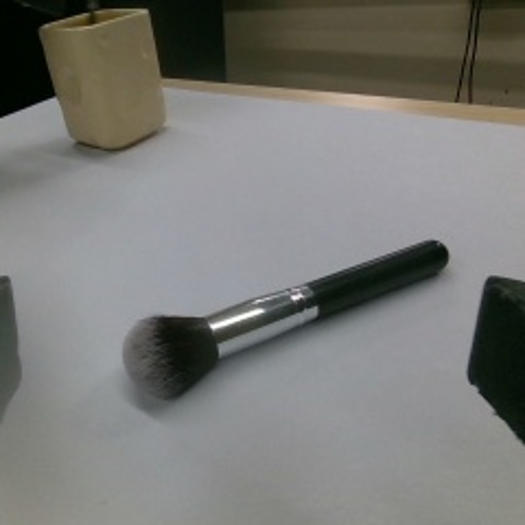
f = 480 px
What's the handle near <390, 272>'s width? (Unit: m)

0.017 meters.

What's the depth of the black-handled makeup brush near <176, 346> in this frame? (Unit: m)

0.193 meters.

